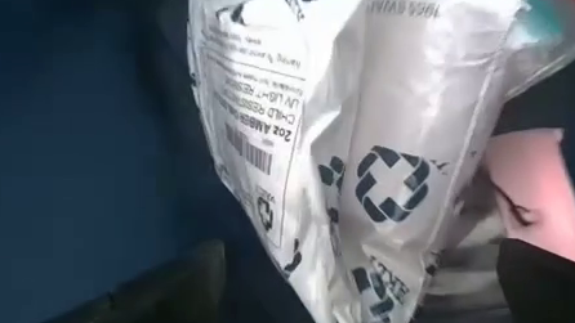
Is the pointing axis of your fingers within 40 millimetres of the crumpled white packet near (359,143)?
yep

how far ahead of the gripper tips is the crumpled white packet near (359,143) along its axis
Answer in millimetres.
17 millimetres

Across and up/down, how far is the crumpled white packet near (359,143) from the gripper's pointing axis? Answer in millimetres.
left by 1 millimetre, up by 25 millimetres

